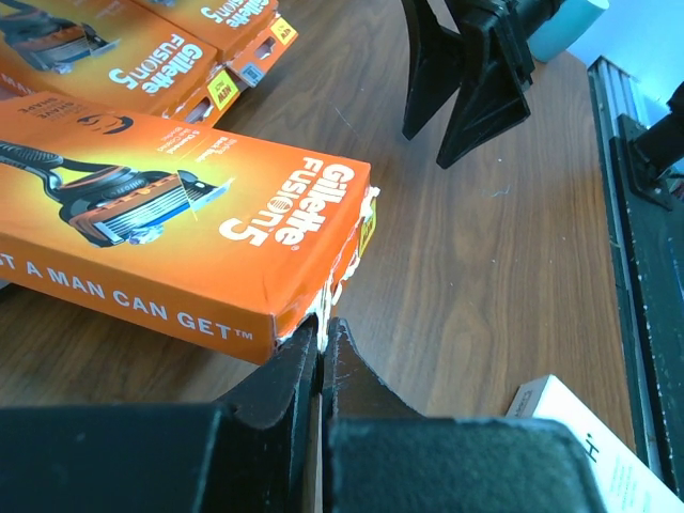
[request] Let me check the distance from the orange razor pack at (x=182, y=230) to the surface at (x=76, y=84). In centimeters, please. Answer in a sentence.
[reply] As the crow flies, the orange razor pack at (x=182, y=230) to the surface at (x=76, y=84) is 16.3 cm.
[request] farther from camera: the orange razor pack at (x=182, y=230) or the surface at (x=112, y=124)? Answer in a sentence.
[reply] For the orange razor pack at (x=182, y=230) versus the surface at (x=112, y=124), the deeper object is the surface at (x=112, y=124).
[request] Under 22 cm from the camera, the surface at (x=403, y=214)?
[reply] Nope
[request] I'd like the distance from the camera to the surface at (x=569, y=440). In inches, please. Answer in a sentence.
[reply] The range from the camera to the surface at (x=569, y=440) is 1.3 in.
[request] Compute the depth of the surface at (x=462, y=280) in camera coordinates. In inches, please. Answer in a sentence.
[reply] The estimated depth of the surface at (x=462, y=280) from the camera is 13.9 in.
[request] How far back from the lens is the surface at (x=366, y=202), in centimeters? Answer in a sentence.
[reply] Measured from the camera, the surface at (x=366, y=202) is 17.2 cm away.
